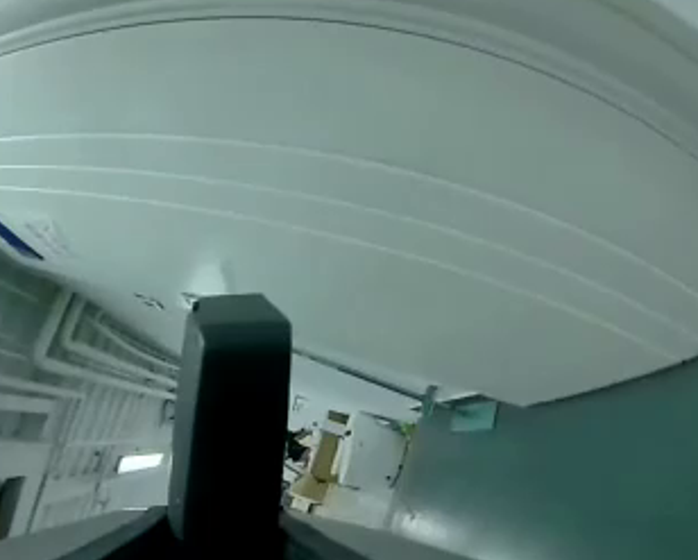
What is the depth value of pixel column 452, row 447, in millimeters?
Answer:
~1543 mm
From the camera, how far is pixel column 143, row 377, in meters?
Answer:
~2.841 m
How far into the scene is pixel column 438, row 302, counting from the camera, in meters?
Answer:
~0.677 m
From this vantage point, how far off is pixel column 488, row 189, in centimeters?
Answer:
~41.6 cm
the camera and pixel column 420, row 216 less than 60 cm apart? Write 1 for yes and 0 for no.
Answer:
1
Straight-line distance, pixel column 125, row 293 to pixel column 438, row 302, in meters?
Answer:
~1.328 m
